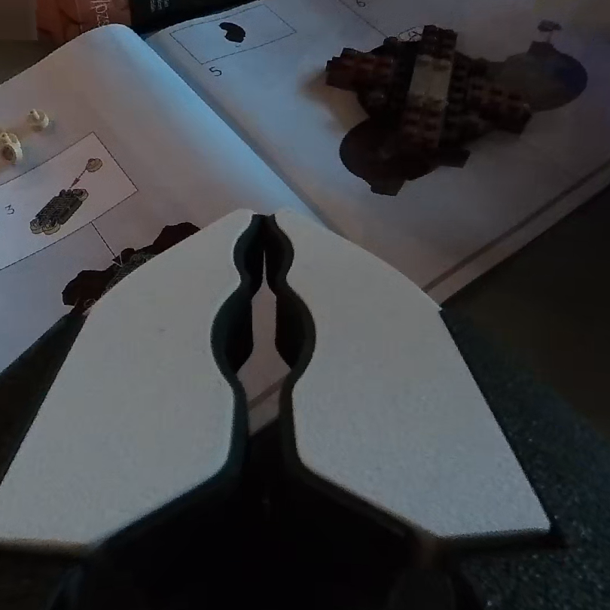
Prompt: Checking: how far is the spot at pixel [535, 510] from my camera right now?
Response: about 7.0 centimeters

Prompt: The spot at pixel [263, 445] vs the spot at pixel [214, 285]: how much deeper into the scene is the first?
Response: about 7.2 centimeters

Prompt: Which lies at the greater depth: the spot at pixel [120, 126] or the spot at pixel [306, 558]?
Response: the spot at pixel [120, 126]

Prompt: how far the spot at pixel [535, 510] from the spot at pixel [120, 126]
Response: about 20.0 centimeters

